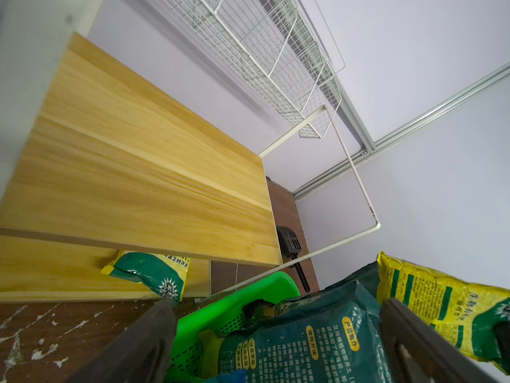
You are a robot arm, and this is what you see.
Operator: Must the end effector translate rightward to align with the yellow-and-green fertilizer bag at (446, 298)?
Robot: yes
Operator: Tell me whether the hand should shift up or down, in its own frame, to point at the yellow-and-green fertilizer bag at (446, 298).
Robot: down
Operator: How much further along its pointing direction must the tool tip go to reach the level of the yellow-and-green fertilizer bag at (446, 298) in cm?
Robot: 7.4 cm
